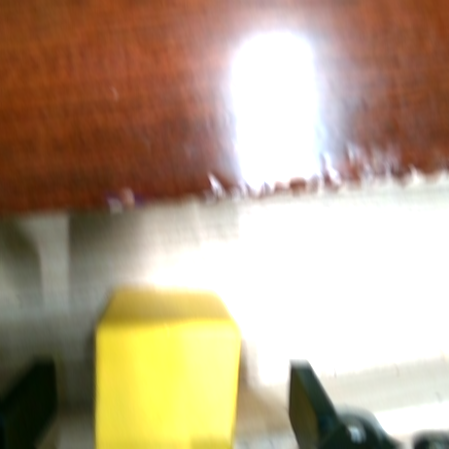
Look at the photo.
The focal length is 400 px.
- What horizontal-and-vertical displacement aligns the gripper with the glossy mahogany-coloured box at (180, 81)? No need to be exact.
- 5 mm to the right, then 101 mm up
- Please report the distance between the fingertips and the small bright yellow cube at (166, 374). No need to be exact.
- 30 mm
